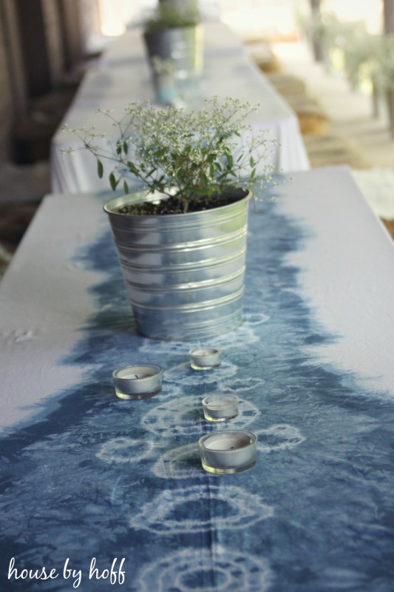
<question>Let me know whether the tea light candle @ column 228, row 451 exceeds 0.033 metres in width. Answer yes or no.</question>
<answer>yes</answer>
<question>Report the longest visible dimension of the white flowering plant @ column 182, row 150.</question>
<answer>0.27 metres</answer>
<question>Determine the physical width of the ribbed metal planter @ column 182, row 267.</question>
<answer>0.18 metres</answer>
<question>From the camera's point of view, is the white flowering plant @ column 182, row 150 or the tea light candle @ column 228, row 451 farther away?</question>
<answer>the white flowering plant</answer>
